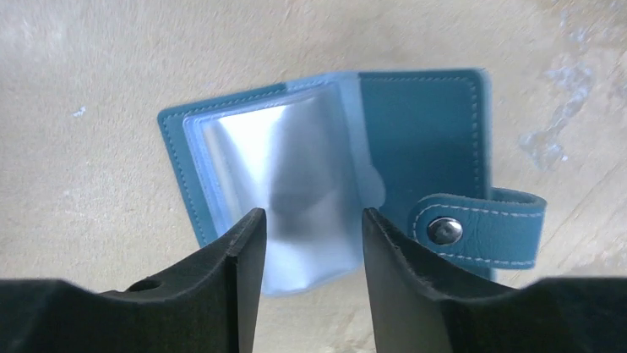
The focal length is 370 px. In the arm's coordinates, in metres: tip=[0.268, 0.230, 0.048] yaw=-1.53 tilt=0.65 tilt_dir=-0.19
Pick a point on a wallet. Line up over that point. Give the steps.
Wallet: at (314, 148)
Where the gripper would land: (307, 200)
Offset right in the image ~ 0.003 m
Offset up in the image ~ 0.024 m
Image right, in the arm's axes = (cos(yaw), sin(yaw)) = (cos(-1.53), sin(-1.53)) = (0.041, -0.999)
Image up, in the arm's axes = (-sin(yaw), cos(yaw)) = (0.999, 0.041)
Move = offset right * image right + offset up * image up = 0.003 * (0.041, -0.999) + 0.024 * (0.999, 0.041) = (0.024, -0.002) m
New position = tip + move = (0.268, 0.230) + (0.024, -0.002) = (0.292, 0.228) m
Length of the move = sqrt(0.024**2 + (-0.002)**2) = 0.024 m
Lined up to begin with (within 0.02 m)? 0.024 >= 0.02, so no
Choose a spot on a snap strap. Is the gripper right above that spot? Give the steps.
Snap strap: at (478, 231)
Where the gripper would land: (307, 200)
Offset right in the image ~ 0.049 m
Offset up in the image ~ 0.004 m
Image right, in the arm's axes = (cos(yaw), sin(yaw)) = (cos(-1.53), sin(-1.53)) = (0.041, -0.999)
Image up, in the arm's axes = (-sin(yaw), cos(yaw)) = (0.999, 0.041)
Move = offset right * image right + offset up * image up = 0.049 * (0.041, -0.999) + 0.004 * (0.999, 0.041) = (0.006, -0.049) m
New position = tip + move = (0.268, 0.230) + (0.006, -0.049) = (0.274, 0.181) m
Length of the move = sqrt(0.006**2 + (-0.049)**2) = 0.049 m
Lined up (within 0.02 m)? 0.049 >= 0.02, so no
